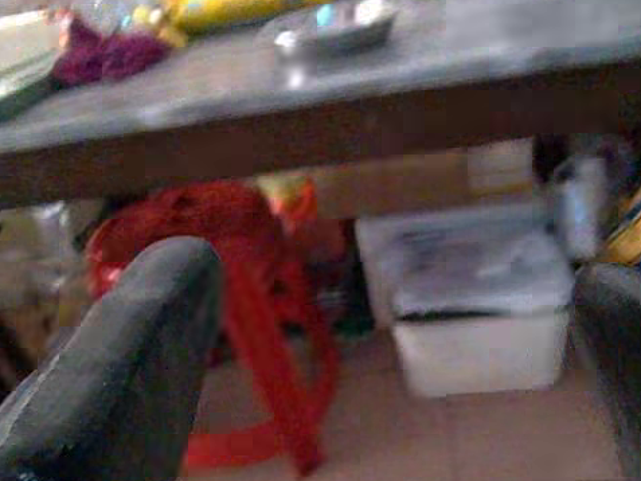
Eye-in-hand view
Measured from the camera, point (415, 347) is 95.7 centimetres away.
Of point (293, 272) and point (282, 98), the one farther from the camera is point (293, 272).
Point (574, 169) lies at roughly 102.8 centimetres from the camera.
The range from the camera to point (272, 433) is 90.4 centimetres.
The direct distance between point (313, 74) and point (272, 433) works out to 61.9 centimetres.
Straight-line distance, point (182, 126) to point (415, 347): 59.3 centimetres.
Looking through the camera, point (182, 126) is about 54.9 centimetres away.
The estimated depth of point (313, 74) from the camera is 51.1 centimetres.
